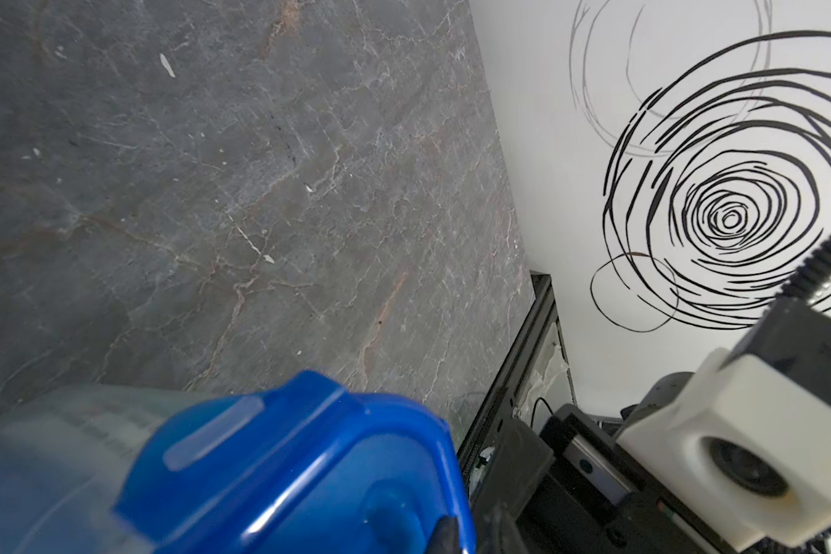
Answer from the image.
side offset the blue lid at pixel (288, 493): 0.028 metres to the left
